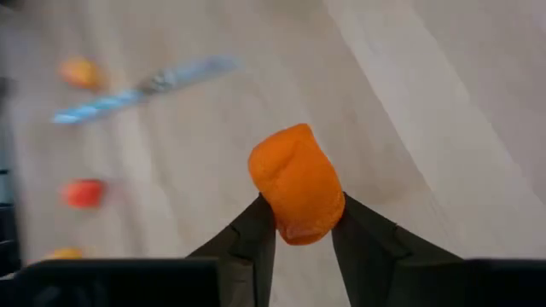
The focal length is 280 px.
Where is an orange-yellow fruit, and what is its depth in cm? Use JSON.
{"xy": [293, 171], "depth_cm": 8.6}
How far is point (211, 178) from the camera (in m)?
0.232
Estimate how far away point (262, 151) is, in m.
0.092
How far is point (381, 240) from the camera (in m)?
0.065
